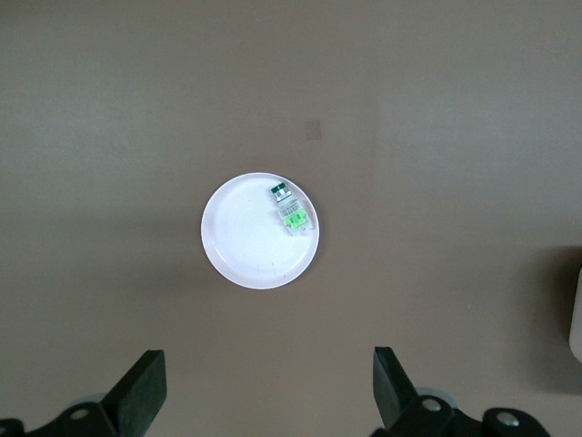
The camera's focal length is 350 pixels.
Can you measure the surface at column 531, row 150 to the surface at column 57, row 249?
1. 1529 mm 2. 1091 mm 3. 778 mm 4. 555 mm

3

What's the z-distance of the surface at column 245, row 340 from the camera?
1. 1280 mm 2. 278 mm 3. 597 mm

3

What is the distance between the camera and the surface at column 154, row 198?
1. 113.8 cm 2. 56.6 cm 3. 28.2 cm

2

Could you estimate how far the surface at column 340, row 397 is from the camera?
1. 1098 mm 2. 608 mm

2

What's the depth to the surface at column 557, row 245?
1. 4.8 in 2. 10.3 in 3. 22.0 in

3

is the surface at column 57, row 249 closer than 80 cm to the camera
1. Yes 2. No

1

